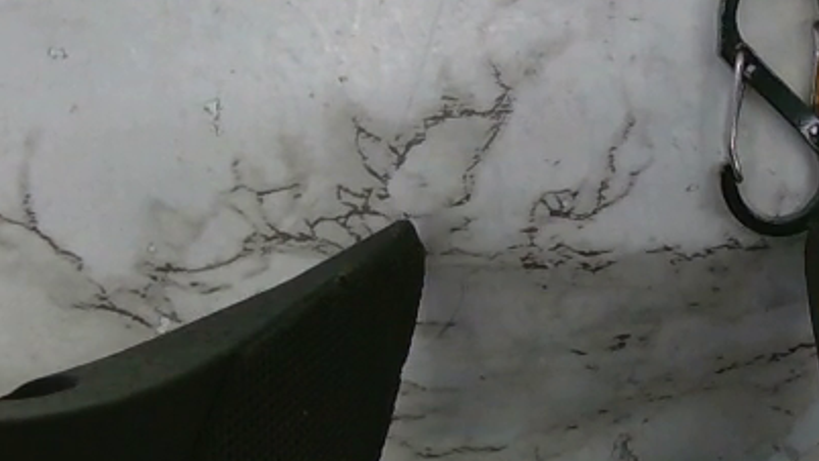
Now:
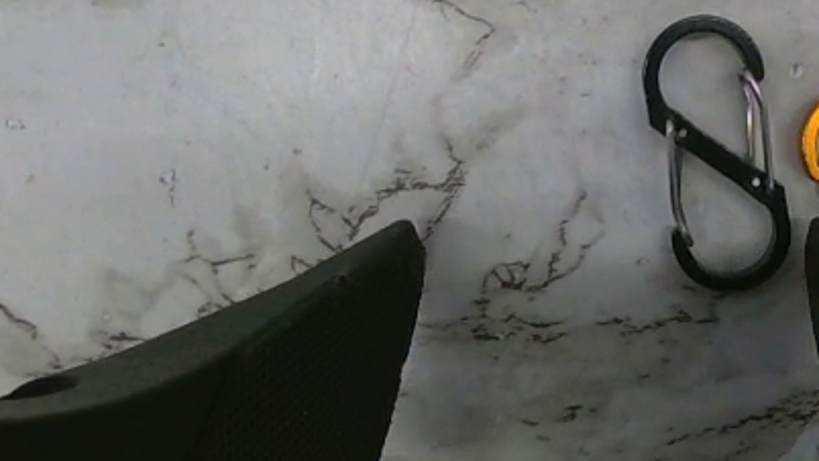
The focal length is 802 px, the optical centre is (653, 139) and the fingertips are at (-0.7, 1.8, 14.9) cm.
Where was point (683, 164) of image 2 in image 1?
[743, 102]
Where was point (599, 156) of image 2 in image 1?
[649, 81]
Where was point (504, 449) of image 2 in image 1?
[552, 379]
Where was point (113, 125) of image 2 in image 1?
[156, 54]
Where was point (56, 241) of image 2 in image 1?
[100, 172]
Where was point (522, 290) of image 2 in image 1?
[570, 218]
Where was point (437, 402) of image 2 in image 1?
[485, 332]
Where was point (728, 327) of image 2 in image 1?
[778, 254]
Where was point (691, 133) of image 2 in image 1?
[757, 68]
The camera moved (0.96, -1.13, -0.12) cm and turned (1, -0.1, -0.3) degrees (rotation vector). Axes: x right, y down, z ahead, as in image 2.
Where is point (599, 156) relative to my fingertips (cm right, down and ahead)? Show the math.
In image 1: (649, 81)
Lens distortion: small
With the camera's turn undone = (649, 81) rotated by (-1, 0.1, 0.3) degrees = (651, 95)
Shift in y = 95 - 156 = -61 px
Pixels from centre = 95 - 139 = -44 px
Depth = (focal length · move down - pixels from centre · move ahead) / shift = (802 · (-1.13) - (-44) · (-0.12)) / (-61) = (-906.26 - 5.28) / (-61) = -911.54 / (-61) = 14.9 cm
Right of the camera = (x - centre x) · depth / focal length = (599 - 653) · 14.9 / 802 = -1.0 cm
Down from the camera = (y - centre y) · depth / focal length = (156 - 139) · 14.9 / 802 = 0.3 cm
Offset = (right, down, depth) - fingertips = (-1.0, 0.3, 14.9) - (-0.7, 1.8, 14.9) = (-0.3, -1.5, 0.0) cm
If I closed now, would that point be between the fingertips? maybe
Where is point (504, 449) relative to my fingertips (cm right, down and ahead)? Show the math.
In image 1: (552, 379)
Lens distortion: small
With the camera's turn undone = (552, 379) rotated by (-1, 0.1, 0.3) degrees = (552, 394)
Shift in y = 394 - 449 = -55 px
Pixels from centre = 394 - 139 = 255 px
Depth = (focal length · move down - pixels from centre · move ahead) / shift = (802 · (-1.13) - 255 · (-0.12)) / (-55) = (-906.26 - (-30.6)) / (-55) = -875.66 / (-55) = 15.9 cm
Right of the camera = (x - centre x) · depth / focal length = (504 - 653) · 15.9 / 802 = -3.0 cm
Down from the camera = (y - centre y) · depth / focal length = (449 - 139) · 15.9 / 802 = 6.1 cm
Offset = (right, down, depth) - fingertips = (-3.0, 6.1, 15.9) - (-0.7, 1.8, 14.9) = (-2.3, 4.3, 1.0) cm
If I closed now, would that point be between the fingertips? no
